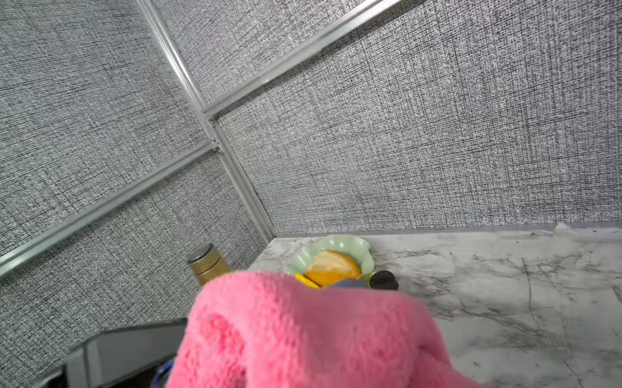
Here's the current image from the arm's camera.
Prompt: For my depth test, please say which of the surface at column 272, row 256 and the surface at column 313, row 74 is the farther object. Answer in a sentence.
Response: As for the surface at column 272, row 256 and the surface at column 313, row 74, the farther away is the surface at column 272, row 256.

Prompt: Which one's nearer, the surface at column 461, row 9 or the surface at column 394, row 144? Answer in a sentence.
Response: Comparing how far the surface at column 461, row 9 and the surface at column 394, row 144 are from the camera, the nearer is the surface at column 461, row 9.

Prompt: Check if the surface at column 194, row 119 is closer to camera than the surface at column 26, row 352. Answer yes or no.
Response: no

